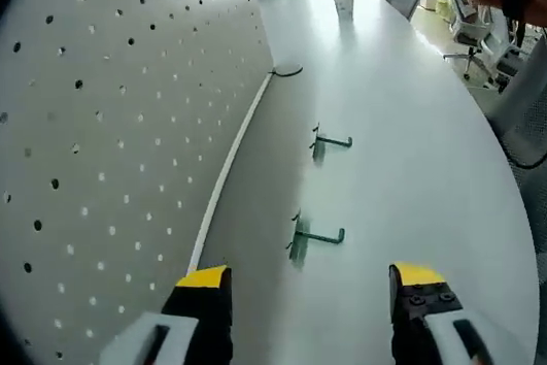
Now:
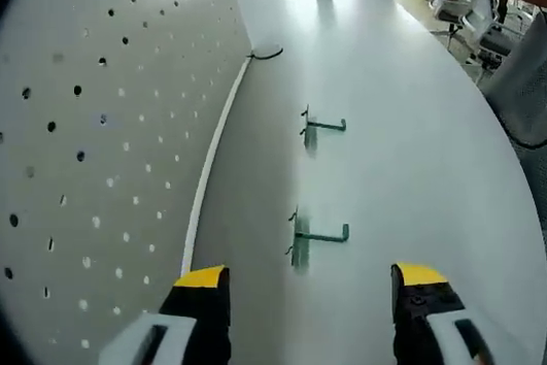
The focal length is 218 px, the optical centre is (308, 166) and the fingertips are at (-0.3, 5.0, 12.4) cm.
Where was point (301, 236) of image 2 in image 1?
[301, 235]
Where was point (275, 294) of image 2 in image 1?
[273, 284]
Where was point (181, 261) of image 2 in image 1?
[188, 263]
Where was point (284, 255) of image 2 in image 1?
[284, 249]
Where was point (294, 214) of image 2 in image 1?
[297, 216]
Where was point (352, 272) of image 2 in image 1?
[345, 271]
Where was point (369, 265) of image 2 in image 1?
[365, 267]
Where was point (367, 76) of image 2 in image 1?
[378, 98]
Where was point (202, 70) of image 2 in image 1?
[226, 84]
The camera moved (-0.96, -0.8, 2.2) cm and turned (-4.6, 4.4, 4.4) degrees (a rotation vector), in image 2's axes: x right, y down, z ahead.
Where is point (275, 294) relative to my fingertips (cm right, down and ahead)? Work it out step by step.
Match in image 1: (273, 284)
Lens distortion: significant, but it mostly cancels in the depth
Without the rotation = (273, 284) rotated by (4.6, -4.4, -4.4) degrees = (266, 267)
Shift in y = 267 - 294 = -27 px
Pixels from centre = 267 - 166 = 101 px
Depth = (focal length × move down - pixels from centre × move ahead) / shift = (218 × (-0.8) - 101 × 2.2) / (-27) = (-174.4 - 222.2) / (-27) = -396.6 / (-27) = 14.7 cm
Right of the camera ≈ -2.6 cm
Down from the camera ≈ 9.9 cm
Offset = (right, down, depth) - fingertips = (-2.6, 9.9, 14.7) - (-0.3, 5.0, 12.4) = (-2.3, 4.9, 2.3) cm
Between the fingers? no
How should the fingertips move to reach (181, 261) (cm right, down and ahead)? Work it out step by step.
Match in image 1: (188, 263)
Lens distortion: too large to triangulate
Depth ≈ 15.0 cm
Right of the camera ≈ -10.8 cm
Down from the camera ≈ 8.1 cm
Offset = (right, down, depth) - fingertips = (-10.8, 8.1, 15.0) - (-0.3, 5.0, 12.4) = (-10.5, 3.1, 2.6) cm
Between the fingers? no
